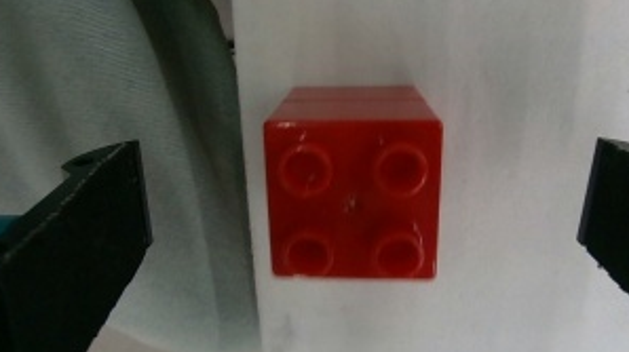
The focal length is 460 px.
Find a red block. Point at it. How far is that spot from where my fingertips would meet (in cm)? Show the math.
Where the fingertips would meet: at (349, 174), depth ~ 11.2 cm
Red block: at (353, 135), depth ~ 8.5 cm
Ahead = object depth - fingertip depth = 8.5 - 11.2 = -2.7 cm
Right of the fingertips ~ -0.1 cm
Down from the fingertips ~ -0.9 cm
Straight-line distance = sqrt(ahead**2 + right**2 + down**2) = sqrt((-2.7)**2 + (-0.1)**2 + (-0.9)**2) = 2.8 cm
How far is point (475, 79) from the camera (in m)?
0.120
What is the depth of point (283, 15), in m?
0.118
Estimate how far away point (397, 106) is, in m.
0.096
